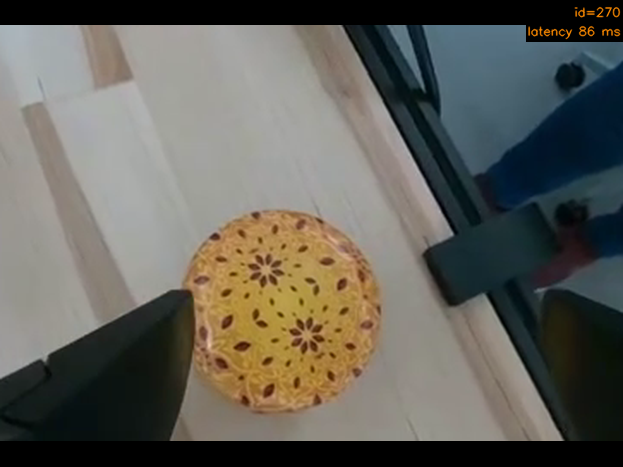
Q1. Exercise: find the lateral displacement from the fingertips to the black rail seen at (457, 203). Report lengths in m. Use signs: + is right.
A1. 0.050

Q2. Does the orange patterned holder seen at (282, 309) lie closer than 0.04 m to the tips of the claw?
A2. no

